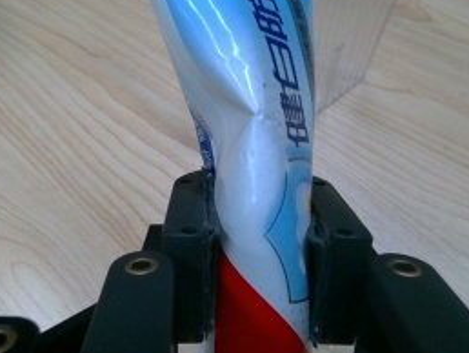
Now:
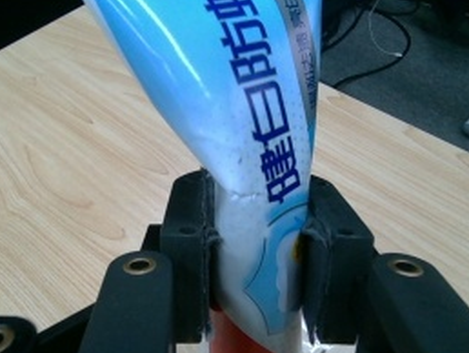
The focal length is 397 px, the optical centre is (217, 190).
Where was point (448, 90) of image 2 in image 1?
out of view
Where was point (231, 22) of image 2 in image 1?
out of view
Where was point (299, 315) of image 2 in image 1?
on the gripper
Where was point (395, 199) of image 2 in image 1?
out of view
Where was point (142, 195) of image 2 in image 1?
out of view
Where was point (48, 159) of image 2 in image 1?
out of view
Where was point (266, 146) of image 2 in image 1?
moved
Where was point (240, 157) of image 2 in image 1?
moved
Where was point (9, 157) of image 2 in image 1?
out of view
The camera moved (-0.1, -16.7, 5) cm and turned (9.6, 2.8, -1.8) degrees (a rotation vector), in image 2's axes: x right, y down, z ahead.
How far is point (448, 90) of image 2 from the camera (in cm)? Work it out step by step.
Same point in image 1: out of view, so can't triangulate
Estimated depth ≈ 133.2 cm
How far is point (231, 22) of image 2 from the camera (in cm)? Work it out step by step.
Same point in image 1: out of view, so can't triangulate
Estimated depth ≈ 7.3 cm
